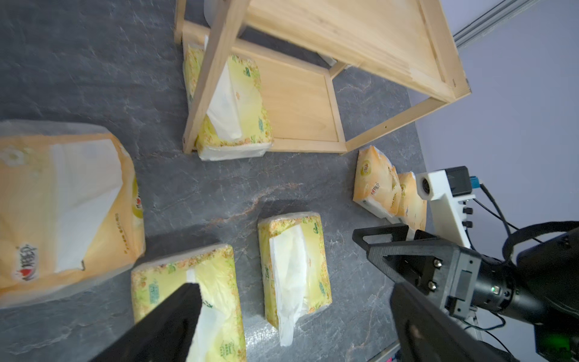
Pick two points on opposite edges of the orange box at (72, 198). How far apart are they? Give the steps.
Physical span: about 14.5 cm
Edges: (72, 123), (72, 293)
Span in the image = 293 - 123 = 170 px
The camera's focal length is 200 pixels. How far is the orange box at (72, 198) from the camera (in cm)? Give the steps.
Depth = focal length * physical span / span in the image = 200 * 14.5 / 170 = 17.1 cm
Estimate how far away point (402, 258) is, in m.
0.217
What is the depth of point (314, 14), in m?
0.139
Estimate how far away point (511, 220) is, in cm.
55.5
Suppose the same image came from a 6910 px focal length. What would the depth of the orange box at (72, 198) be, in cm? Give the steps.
Depth = focal length * physical span / span in the image = 6910 * 14.5 / 170 = 589.4 cm
